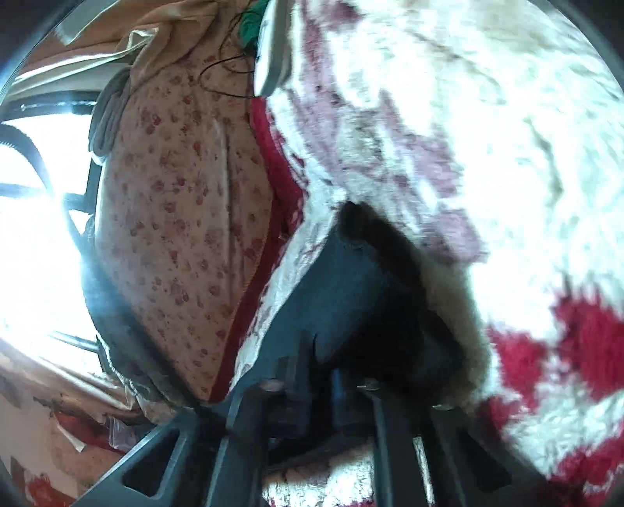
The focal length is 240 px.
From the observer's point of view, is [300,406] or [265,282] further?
[265,282]

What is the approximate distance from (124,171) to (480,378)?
0.70m

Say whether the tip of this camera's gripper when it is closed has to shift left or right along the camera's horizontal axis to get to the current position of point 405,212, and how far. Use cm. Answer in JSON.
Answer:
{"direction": "right", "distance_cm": 3.8}

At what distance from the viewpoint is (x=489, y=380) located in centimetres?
6.4

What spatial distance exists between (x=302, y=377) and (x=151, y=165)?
0.58 meters

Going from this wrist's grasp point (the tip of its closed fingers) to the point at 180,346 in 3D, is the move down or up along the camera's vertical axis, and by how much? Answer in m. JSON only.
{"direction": "down", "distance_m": 0.160}

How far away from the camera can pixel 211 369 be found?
0.59 meters

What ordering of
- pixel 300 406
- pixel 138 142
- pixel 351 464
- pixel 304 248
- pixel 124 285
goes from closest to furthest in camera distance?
pixel 300 406 → pixel 351 464 → pixel 304 248 → pixel 138 142 → pixel 124 285

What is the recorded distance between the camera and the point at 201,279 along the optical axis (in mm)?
497

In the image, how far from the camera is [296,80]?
0.11 metres

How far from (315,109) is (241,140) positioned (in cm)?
33.3

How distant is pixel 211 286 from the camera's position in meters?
0.49

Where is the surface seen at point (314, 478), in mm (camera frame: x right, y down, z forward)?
(0, 149, 132)

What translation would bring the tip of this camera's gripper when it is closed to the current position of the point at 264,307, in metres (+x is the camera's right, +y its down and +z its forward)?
(-0.074, 0.007, 0.215)

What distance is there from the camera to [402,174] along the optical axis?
79 millimetres

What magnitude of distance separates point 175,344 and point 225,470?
687 mm

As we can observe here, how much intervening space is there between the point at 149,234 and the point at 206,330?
28.3 cm

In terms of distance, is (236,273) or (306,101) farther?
(236,273)

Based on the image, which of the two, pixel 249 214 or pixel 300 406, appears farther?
pixel 249 214

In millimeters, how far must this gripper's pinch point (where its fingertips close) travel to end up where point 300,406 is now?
57

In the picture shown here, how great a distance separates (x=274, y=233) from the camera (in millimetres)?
419

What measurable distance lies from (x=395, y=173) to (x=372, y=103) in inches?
1.15

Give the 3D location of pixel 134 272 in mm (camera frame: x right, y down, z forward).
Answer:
(-488, -11, 522)

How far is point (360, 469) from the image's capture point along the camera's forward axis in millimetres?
105

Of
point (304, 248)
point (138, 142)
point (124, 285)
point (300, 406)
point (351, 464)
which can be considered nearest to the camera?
point (300, 406)

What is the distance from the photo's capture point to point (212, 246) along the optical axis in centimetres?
46.3

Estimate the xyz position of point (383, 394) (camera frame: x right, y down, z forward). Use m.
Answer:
(0.023, 0.039, 0.071)
